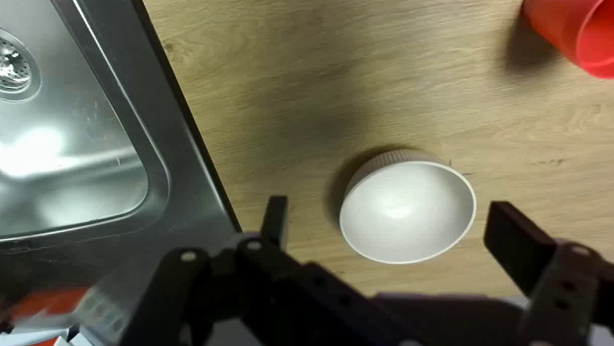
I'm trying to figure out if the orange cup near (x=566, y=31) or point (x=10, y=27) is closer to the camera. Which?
The orange cup near (x=566, y=31).

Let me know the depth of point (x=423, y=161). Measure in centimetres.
36.6 centimetres.

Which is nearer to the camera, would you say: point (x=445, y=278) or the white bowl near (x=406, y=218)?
The white bowl near (x=406, y=218).

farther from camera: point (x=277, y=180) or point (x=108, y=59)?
Point (x=277, y=180).

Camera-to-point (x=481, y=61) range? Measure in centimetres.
38.0 centimetres.

